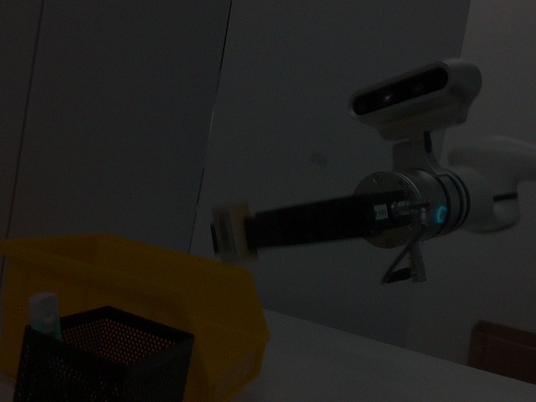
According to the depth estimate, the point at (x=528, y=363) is 289 cm from the camera.
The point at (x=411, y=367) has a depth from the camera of 69 cm.
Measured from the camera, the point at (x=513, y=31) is 257 cm away.
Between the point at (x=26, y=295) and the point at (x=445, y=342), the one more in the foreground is the point at (x=26, y=295).
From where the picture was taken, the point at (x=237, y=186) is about 90 cm away.
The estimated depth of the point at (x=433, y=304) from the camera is 294 cm.
